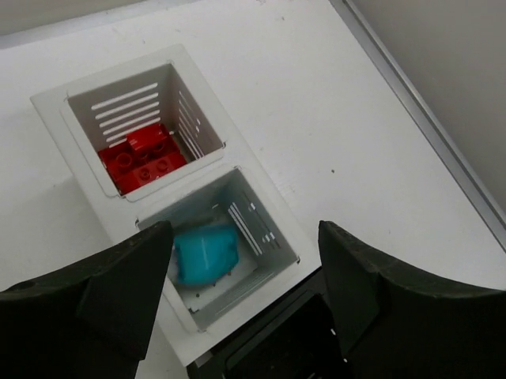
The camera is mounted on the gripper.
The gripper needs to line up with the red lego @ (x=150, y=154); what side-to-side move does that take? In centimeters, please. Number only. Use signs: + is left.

+9

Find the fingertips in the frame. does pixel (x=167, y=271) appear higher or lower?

lower

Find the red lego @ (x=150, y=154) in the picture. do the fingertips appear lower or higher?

lower

